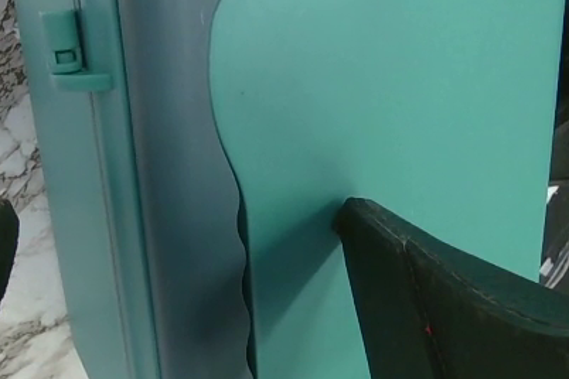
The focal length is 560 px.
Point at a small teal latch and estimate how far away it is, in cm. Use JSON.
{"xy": [61, 23], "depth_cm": 12.3}
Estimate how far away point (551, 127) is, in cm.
18.7
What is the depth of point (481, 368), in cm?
7.7
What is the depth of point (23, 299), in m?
0.28
